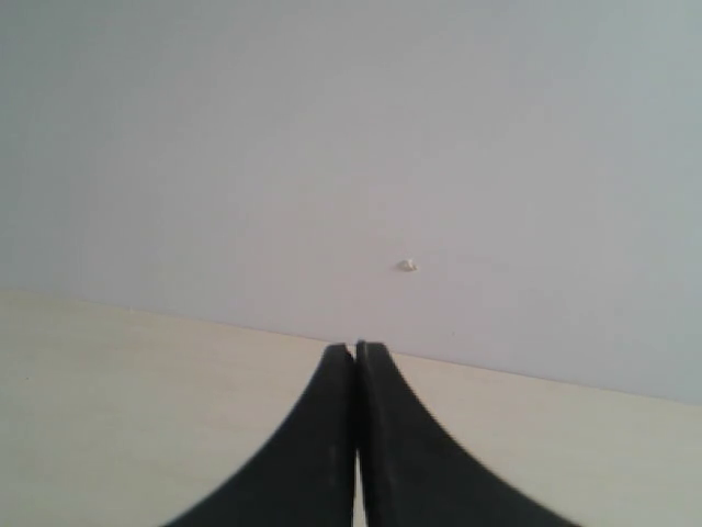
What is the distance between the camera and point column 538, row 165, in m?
Approx. 0.729 m.
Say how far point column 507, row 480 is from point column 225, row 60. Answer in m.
Approx. 0.588 m.
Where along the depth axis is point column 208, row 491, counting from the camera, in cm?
Approx. 46.8 cm.
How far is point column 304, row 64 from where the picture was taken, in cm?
Approx. 69.7 cm.
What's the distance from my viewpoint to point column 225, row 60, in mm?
Approx. 697 mm.
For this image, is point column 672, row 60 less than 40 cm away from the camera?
No.
